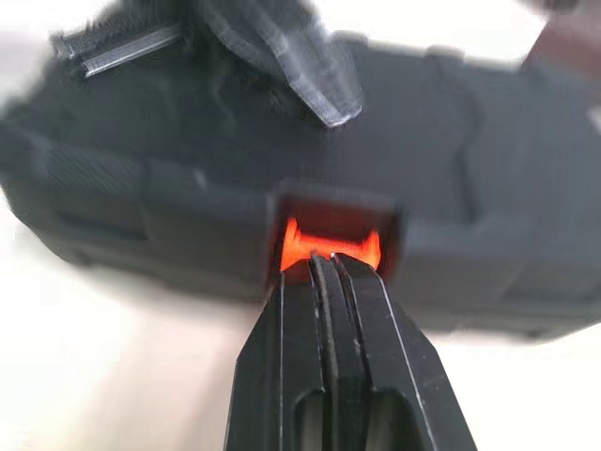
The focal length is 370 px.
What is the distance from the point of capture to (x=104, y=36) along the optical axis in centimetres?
12.8

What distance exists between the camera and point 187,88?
0.13 meters

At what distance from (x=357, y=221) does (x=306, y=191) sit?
0.054 feet

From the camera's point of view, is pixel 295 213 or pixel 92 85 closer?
pixel 295 213

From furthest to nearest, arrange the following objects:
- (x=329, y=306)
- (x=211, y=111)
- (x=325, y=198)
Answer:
(x=211, y=111) > (x=325, y=198) > (x=329, y=306)

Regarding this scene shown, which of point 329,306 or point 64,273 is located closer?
point 329,306

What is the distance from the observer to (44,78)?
129 mm

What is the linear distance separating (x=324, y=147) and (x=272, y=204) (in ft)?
0.09

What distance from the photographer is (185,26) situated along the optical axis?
0.14 metres

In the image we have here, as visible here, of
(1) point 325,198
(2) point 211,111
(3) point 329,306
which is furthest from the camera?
(2) point 211,111

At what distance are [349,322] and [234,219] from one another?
0.05 metres

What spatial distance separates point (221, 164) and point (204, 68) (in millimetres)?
53

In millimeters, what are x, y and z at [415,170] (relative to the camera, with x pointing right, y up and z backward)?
(36, 16, -114)

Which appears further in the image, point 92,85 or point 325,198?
point 92,85

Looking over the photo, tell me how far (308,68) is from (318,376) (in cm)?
8.1

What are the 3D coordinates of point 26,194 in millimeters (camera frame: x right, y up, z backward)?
(-83, 8, -112)

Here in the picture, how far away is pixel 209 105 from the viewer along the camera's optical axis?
12.6 cm

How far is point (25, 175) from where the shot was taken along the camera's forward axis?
0.11 m

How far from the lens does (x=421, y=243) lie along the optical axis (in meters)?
0.10

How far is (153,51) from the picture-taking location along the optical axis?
0.454 feet

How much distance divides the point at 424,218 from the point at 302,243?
35mm

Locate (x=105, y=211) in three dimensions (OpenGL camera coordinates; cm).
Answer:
(-5.9, 0.3, -11.2)

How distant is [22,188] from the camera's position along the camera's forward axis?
0.11 m
